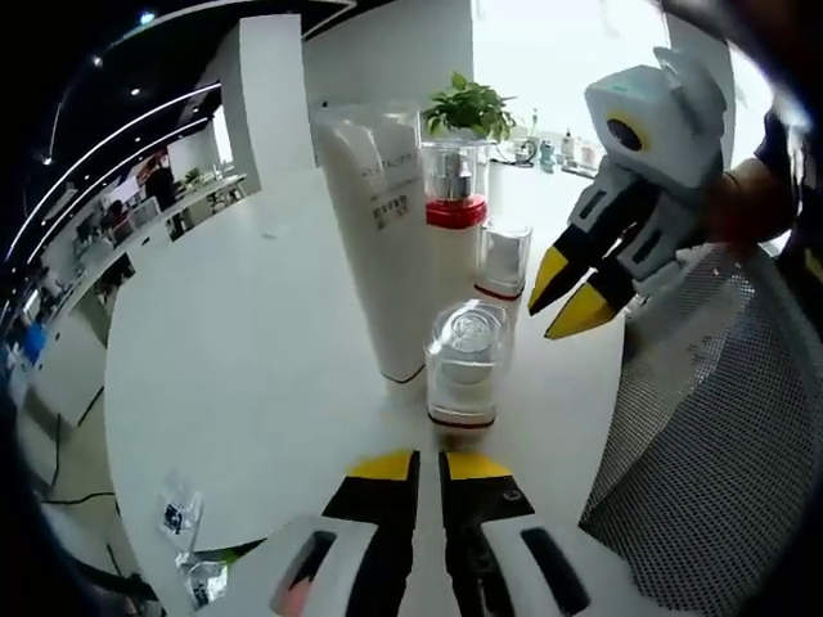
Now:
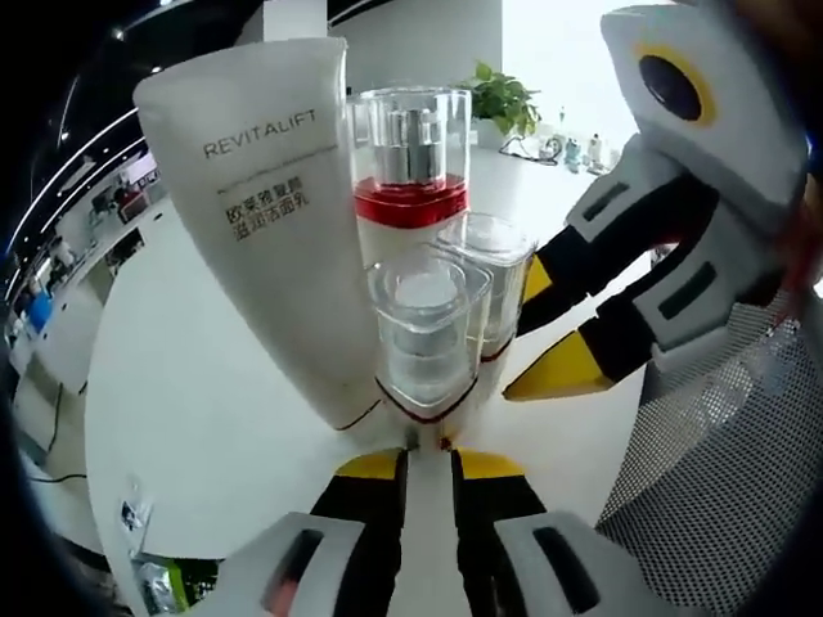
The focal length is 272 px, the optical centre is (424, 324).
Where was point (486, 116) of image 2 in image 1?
[464, 125]
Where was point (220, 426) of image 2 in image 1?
[276, 409]
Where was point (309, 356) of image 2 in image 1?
[400, 312]
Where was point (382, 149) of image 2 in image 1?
[435, 178]
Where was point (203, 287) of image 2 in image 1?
[226, 297]
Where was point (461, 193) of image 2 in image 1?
[484, 206]
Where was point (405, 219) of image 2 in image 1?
[452, 223]
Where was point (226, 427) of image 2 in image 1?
[283, 409]
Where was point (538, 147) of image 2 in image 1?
[513, 150]
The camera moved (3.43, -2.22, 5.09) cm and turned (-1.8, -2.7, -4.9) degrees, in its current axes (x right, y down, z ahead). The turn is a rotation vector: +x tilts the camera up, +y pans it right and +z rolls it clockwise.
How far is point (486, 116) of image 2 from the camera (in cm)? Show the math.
Match in image 1: (464, 125)
Lens distortion: too large to triangulate
Estimated depth ≈ 76.4 cm
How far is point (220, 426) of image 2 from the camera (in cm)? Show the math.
Match in image 1: (276, 409)
Lens distortion: too large to triangulate
Estimated depth ≈ 15.2 cm
